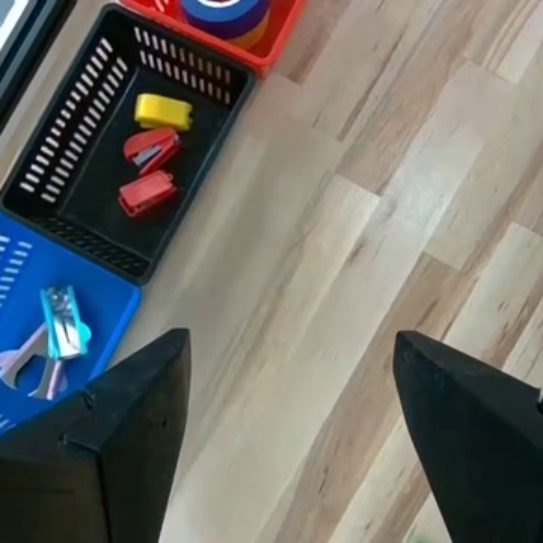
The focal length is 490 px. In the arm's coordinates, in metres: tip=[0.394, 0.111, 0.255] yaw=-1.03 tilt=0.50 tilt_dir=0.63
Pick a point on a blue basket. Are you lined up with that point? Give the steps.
Blue basket: pixel (11, 340)
Going straight down, the gripper lands at: (281, 355)
Error right in the picture: about -0.202 m
Error up in the picture: about 0.011 m
Picture right, in the arm's axes = (cos(yaw), sin(yaw)) = (cos(-1.03), sin(-1.03)) = (0.515, -0.857)
Picture up, in the arm's axes = (-sin(yaw), cos(yaw)) = (0.857, 0.515)
Move = error right * picture right + error up * picture up = -0.202 * (0.515, -0.857) + 0.011 * (0.857, 0.515) = (-0.095, 0.179) m
New position = tip + move = (0.394, 0.111) + (-0.095, 0.179) = (0.299, 0.290) m
Length of the move = sqrt((-0.095)^2 + 0.179^2) = 0.203 m
Lined up (within 0.02 m)? 0.203 >= 0.02, so no
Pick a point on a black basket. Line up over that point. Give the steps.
Black basket: pixel (125, 144)
Going straight down, the gripper lands at: (281, 355)
Error right in the picture: about -0.109 m
Error up in the picture: about 0.148 m
Picture right, in the arm's axes = (cos(yaw), sin(yaw)) = (cos(-1.03), sin(-1.03)) = (0.515, -0.857)
Picture up, in the arm's axes = (-sin(yaw), cos(yaw)) = (0.857, 0.515)
Move = error right * picture right + error up * picture up = -0.109 * (0.515, -0.857) + 0.148 * (0.857, 0.515) = (0.071, 0.170) m
New position = tip + move = (0.394, 0.111) + (0.071, 0.170) = (0.465, 0.281) m
Length of the move = sqrt(0.071^2 + 0.170^2) = 0.184 m
Lined up before the move (within 0.02 m)? 0.184 >= 0.02, so no
